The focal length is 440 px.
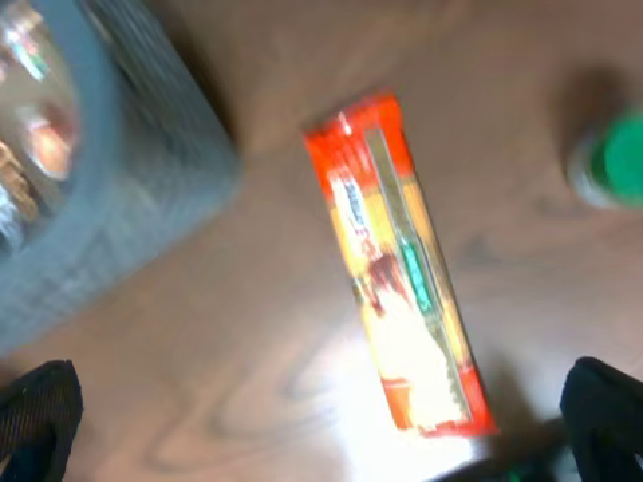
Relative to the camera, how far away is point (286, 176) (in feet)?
1.458

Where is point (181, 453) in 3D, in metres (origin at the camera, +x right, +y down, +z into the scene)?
(-0.159, 0.241, 0.493)

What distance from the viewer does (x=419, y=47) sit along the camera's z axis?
0.408 meters

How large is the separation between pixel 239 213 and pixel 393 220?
0.535 feet

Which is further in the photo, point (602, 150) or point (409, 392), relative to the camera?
point (409, 392)

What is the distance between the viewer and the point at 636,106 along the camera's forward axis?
37.3cm

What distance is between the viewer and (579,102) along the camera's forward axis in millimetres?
382

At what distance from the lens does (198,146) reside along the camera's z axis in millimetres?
337

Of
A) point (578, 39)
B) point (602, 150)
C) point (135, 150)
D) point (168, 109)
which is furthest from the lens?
point (578, 39)

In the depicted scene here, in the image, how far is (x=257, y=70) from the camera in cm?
44.3

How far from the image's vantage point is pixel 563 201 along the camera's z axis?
391 millimetres

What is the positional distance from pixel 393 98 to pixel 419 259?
6.14 inches

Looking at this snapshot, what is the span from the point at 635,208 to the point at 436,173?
17.6 centimetres

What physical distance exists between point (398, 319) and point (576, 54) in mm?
288

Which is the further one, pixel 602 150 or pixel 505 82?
pixel 505 82

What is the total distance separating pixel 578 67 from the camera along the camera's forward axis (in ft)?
1.249

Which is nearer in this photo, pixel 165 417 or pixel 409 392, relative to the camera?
pixel 409 392

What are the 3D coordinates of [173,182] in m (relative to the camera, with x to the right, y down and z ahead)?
(-0.105, -0.041, 0.308)

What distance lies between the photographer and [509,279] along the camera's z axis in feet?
1.331

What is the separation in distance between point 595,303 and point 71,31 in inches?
17.23

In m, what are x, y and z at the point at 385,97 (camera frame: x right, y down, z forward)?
(0.061, -0.139, 0.418)

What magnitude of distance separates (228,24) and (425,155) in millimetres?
243

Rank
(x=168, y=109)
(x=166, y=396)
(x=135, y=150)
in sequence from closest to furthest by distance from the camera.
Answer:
1. (x=135, y=150)
2. (x=168, y=109)
3. (x=166, y=396)
